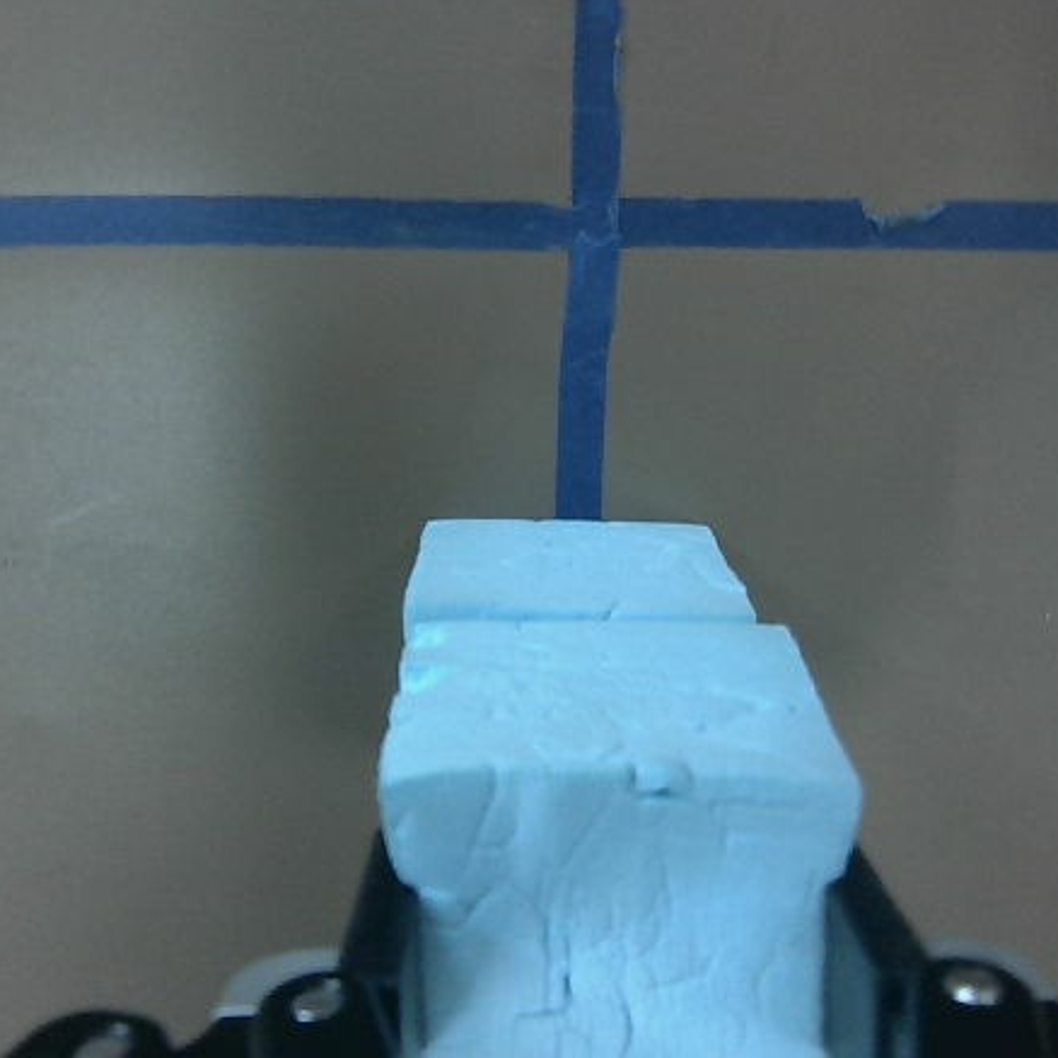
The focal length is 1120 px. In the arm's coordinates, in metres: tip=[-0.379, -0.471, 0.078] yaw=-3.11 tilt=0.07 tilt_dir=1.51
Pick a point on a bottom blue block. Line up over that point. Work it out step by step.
Bottom blue block: pixel (576, 573)
Spot straight below the gripper: (607, 884)
Gap right in the image ≈ -0.002 m
Gap up in the image ≈ 0.030 m
Image right, in the arm's axes = (cos(yaw), sin(yaw)) = (cos(-3.11), sin(-3.11)) = (-1.000, -0.032)
Image up, in the arm's axes = (-sin(yaw), cos(yaw)) = (0.032, -1.000)
Move = gap right · image right + gap up · image up = -0.002 · (-1.000, -0.032) + 0.030 · (0.032, -1.000) = (0.003, -0.030) m
New position = tip + move = (-0.379, -0.471) + (0.003, -0.030) = (-0.376, -0.501) m
Distance to move = √(0.003² + (-0.030)²) = 0.030 m
Already lined up (within 0.02 m)? 0.030 ≥ 0.02, so no
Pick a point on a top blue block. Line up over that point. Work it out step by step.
Top blue block: pixel (617, 827)
Spot straight below the gripper: (607, 884)
Gap right in the image ≈ 0.000 m
Gap up in the image ≈ 0.017 m
Image right, in the arm's axes = (cos(yaw), sin(yaw)) = (cos(-3.11), sin(-3.11)) = (-1.000, -0.032)
Image up, in the arm's axes = (-sin(yaw), cos(yaw)) = (0.032, -1.000)
Move = gap right · image right + gap up · image up = 0.000 · (-1.000, -0.032) + 0.017 · (0.032, -1.000) = (0.001, -0.017) m
New position = tip + move = (-0.379, -0.471) + (0.001, -0.017) = (-0.378, -0.488) m
Distance to move = √(0.001² + (-0.017)²) = 0.017 m
Already lined up (within 0.02 m)? 0.017 < 0.02, so yes
